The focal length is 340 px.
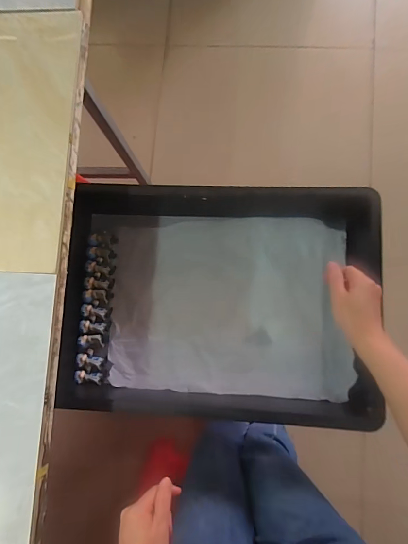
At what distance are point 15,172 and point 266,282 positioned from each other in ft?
1.604

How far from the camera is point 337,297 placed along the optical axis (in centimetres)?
45.8

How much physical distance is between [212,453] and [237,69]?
1339 millimetres

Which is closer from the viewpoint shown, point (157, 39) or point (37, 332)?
point (37, 332)

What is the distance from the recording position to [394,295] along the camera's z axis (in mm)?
1653

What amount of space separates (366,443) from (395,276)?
2.747 ft

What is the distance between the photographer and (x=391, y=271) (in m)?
1.636

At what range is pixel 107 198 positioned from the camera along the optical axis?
0.757 meters

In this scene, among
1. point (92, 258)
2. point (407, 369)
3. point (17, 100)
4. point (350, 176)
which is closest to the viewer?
point (407, 369)

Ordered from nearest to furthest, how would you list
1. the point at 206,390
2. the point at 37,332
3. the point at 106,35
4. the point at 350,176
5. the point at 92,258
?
the point at 37,332, the point at 206,390, the point at 92,258, the point at 350,176, the point at 106,35

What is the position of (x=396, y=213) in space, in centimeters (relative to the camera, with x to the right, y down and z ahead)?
(91.3, -27.6, 162.7)

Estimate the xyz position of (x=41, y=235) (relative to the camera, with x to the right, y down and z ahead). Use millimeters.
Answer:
(-227, -51, 477)

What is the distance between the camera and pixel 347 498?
1.145m

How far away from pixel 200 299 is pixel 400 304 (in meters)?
1.332

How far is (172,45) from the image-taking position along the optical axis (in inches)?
54.59

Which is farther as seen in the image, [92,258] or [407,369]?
[92,258]

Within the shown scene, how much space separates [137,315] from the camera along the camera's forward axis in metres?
0.728

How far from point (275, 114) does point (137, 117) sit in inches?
21.19

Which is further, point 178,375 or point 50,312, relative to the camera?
point 178,375

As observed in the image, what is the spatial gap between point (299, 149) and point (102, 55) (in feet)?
2.858

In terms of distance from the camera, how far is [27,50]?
514mm

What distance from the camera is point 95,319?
0.709 meters

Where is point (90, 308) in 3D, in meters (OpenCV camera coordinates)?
(-0.236, 0.075, 0.712)
